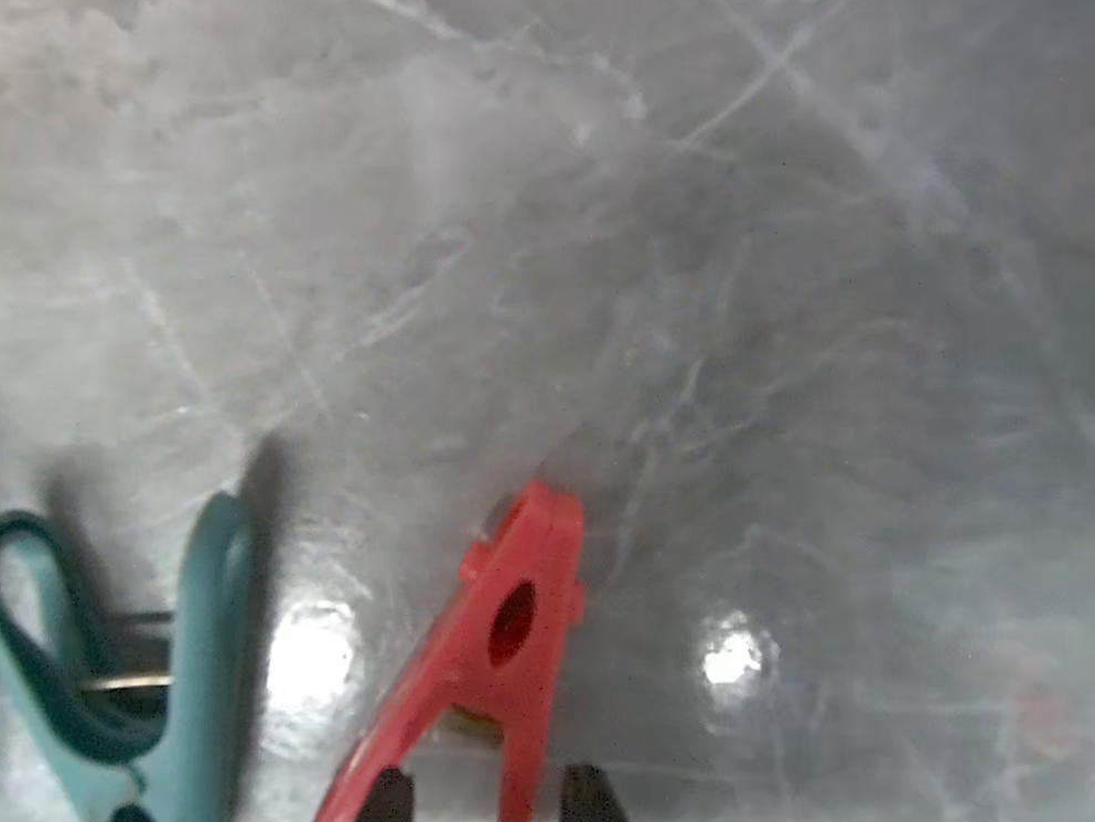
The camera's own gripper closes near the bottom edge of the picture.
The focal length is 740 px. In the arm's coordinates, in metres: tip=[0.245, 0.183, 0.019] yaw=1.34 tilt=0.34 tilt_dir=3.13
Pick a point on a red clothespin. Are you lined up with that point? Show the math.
Red clothespin: at (504, 647)
Spot straight below the gripper: (473, 752)
Gap right in the picture ≈ 0.004 m
Gap up in the picture ≈ 0.018 m
Picture right, in the arm's axes = (cos(yaw), sin(yaw)) = (cos(1.34), sin(1.34)) = (0.229, 0.973)
Picture up, in the arm's axes = (-sin(yaw), cos(yaw)) = (-0.973, 0.229)
Move = gap right * picture right + gap up * picture up = 0.004 * (0.229, 0.973) + 0.018 * (-0.973, 0.229) = (-0.017, 0.008) m
Goal = tip + move = (0.245, 0.183) + (-0.017, 0.008) = (0.228, 0.191) m
Distance to move = sqrt((-0.017)^2 + 0.008^2) = 0.019 m
Lined up (within 0.02 m)? 0.019 < 0.02, so yes
